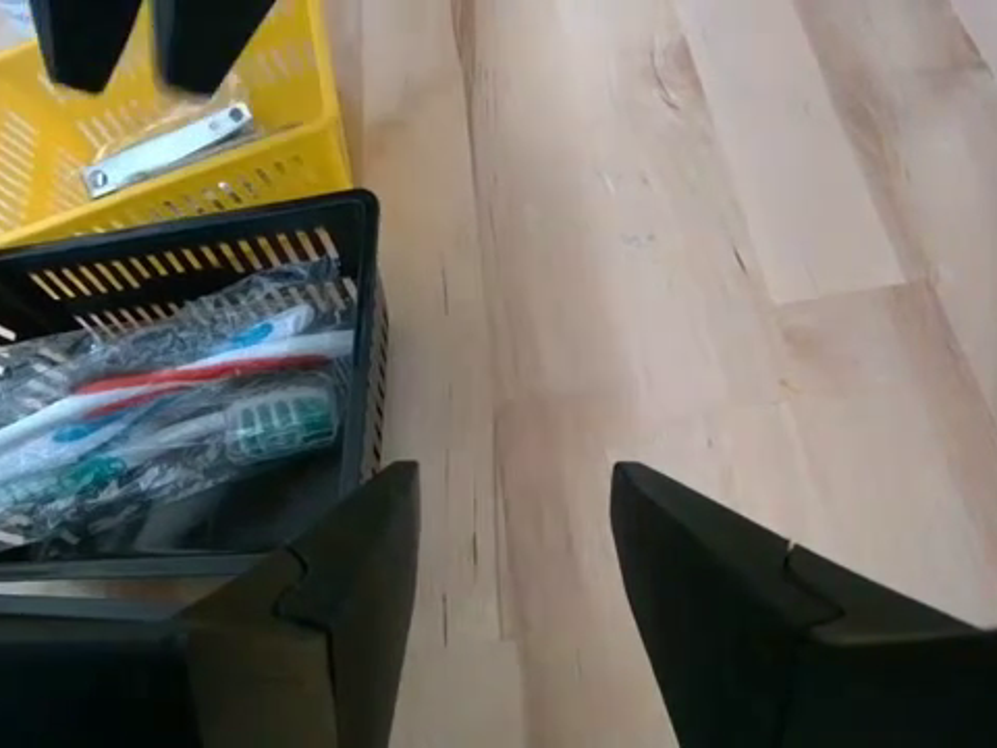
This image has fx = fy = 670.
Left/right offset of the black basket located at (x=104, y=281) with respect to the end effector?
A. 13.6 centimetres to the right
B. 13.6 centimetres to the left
B

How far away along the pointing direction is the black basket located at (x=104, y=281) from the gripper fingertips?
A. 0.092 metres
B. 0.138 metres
B

